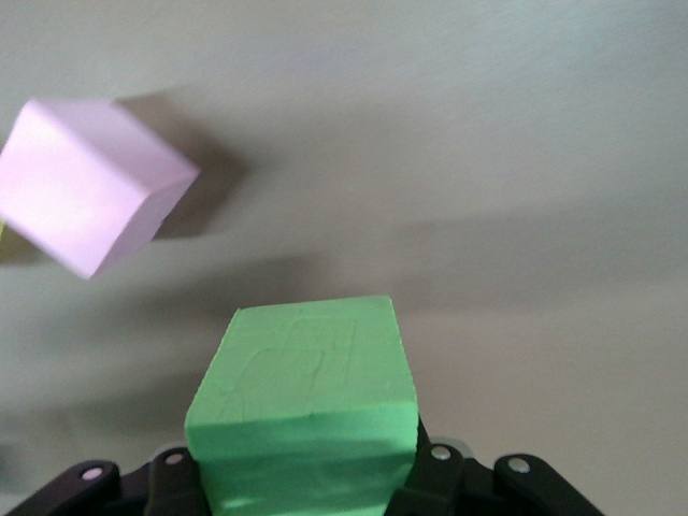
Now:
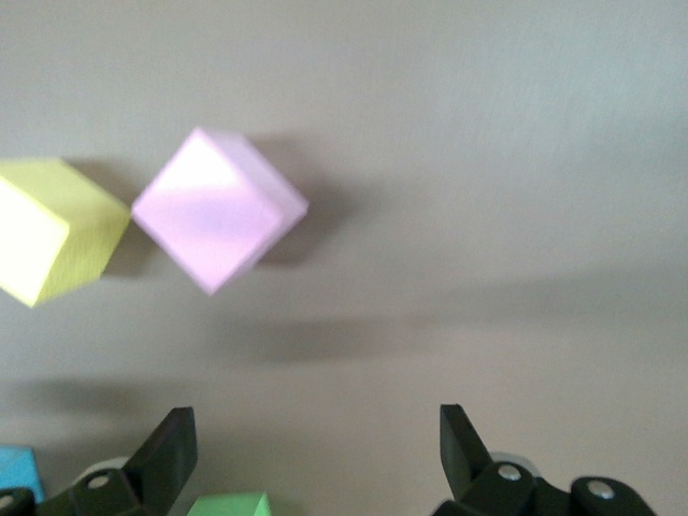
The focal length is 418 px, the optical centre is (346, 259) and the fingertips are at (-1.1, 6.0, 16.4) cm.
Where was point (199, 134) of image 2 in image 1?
[32, 106]
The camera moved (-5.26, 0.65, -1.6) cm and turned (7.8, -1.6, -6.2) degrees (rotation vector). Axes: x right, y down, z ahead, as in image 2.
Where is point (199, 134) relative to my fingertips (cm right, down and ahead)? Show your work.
Same point in image 1: (32, 106)
Lens distortion: small
Corrected for the turn = (32, 106) rotated by (-7.8, 1.6, 6.2) degrees = (77, 140)
Parallax in x = 77 − 199 = -122 px
Pixels from centre = 77 − 346 = -269 px
Depth = (focal length × move right − pixels from centre × move ahead) / parallax = (418 × (-5.26) − (-269) × (-1.6)) / (-122) = (-2198.68 − 430.4) / (-122) = -2629.08 / (-122) = 21.5 cm
Right of the camera = (x − centre x) × depth / focal length = (199 − 346) × 21.5 / 418 = -7.6 cm
Down from the camera = (y − centre y) × depth / focal length = (134 − 259) × 21.5 / 418 = -6.4 cm
From the fingertips = (right, down, depth) − fingertips = (-7.6, -6.4, 21.5) − (-1.1, 6.0, 16.4) = (-6.5, -12.4, 5.1) cm
Between the fingers? no
